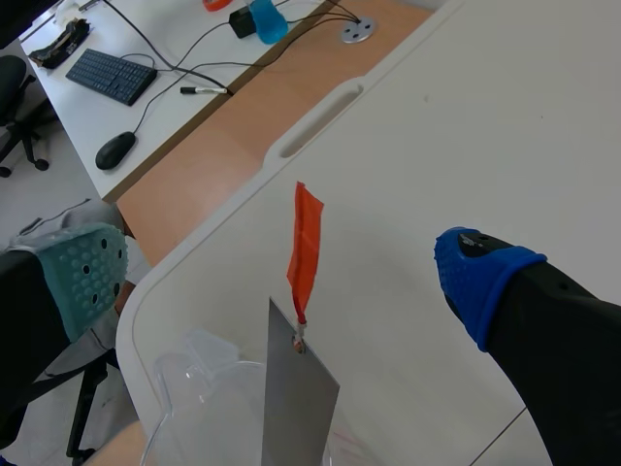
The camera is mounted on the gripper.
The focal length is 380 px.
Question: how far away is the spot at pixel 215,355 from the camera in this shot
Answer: 28.5 cm

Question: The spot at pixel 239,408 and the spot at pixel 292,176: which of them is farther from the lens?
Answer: The spot at pixel 292,176

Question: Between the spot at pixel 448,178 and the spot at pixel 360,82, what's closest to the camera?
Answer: The spot at pixel 448,178

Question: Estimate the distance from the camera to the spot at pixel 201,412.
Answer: 26.9 cm

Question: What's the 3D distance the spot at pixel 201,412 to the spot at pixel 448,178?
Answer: 24.9 cm

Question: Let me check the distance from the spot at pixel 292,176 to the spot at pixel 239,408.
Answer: 19.0 cm

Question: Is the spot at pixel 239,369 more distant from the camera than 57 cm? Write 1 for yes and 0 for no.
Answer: 0

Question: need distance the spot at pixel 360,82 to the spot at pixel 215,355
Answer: 27.6 cm

